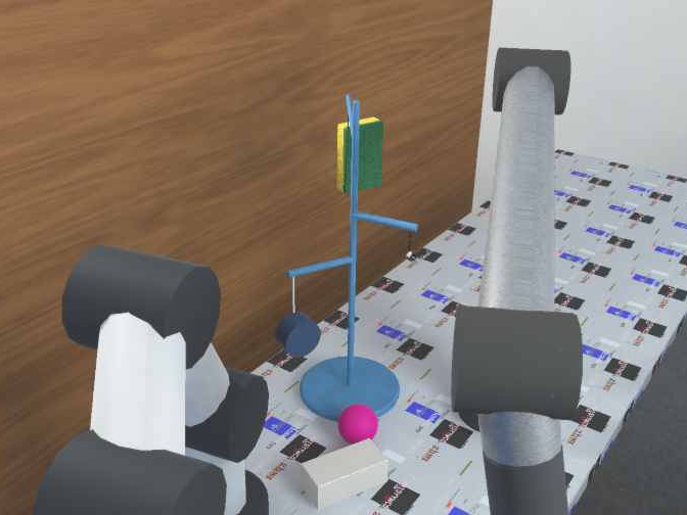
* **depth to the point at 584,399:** 1208 millimetres
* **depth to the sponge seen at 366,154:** 1173 millimetres
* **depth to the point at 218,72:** 1357 millimetres
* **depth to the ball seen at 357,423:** 1079 millimetres
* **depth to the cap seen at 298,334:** 1065 millimetres
